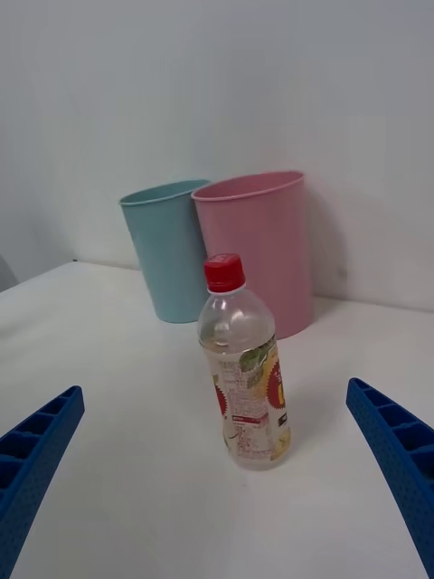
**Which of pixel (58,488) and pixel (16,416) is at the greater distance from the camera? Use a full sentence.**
Of pixel (58,488) and pixel (16,416), the camera is farther from pixel (16,416).

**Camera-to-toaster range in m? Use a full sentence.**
I don't see any toaster in this image.

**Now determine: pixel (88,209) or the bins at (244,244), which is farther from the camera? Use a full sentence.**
Measured from the camera, the farther of pixel (88,209) and the bins at (244,244) is pixel (88,209).

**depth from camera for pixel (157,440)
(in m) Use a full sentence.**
Pixel (157,440) lies at roughly 0.406 metres from the camera.

